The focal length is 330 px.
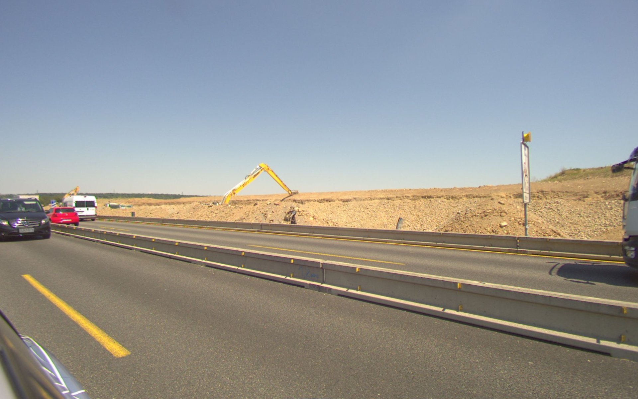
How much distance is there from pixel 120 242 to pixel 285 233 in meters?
7.14

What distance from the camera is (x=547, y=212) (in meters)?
31.0

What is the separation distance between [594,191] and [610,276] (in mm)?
31751

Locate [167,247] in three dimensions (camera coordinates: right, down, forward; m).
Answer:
(-4.17, 1.36, 9.46)

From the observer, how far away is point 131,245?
11170 mm

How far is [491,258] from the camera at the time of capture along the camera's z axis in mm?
8755

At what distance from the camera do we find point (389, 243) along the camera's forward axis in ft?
41.0

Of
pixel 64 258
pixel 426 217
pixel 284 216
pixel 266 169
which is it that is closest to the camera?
pixel 64 258

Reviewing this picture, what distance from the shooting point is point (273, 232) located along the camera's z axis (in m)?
17.0

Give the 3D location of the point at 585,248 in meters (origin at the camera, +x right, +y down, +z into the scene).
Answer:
(7.21, 1.29, 8.80)

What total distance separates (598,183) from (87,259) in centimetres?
4024

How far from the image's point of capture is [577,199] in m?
31.4

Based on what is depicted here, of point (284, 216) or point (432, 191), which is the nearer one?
point (284, 216)

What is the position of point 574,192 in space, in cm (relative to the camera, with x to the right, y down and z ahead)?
(2503, -53, 3190)

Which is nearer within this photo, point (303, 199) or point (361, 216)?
point (361, 216)

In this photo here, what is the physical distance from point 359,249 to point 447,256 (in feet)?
8.94

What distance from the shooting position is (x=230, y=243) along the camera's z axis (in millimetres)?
13009

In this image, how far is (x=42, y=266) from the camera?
8.31 metres

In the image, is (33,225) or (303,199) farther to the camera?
(303,199)

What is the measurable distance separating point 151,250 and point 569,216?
34187 millimetres

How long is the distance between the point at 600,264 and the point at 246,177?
4685 cm

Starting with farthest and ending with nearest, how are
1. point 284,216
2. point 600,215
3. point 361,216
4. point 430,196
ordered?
point 361,216 → point 430,196 → point 600,215 → point 284,216

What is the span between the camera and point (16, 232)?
1566 centimetres
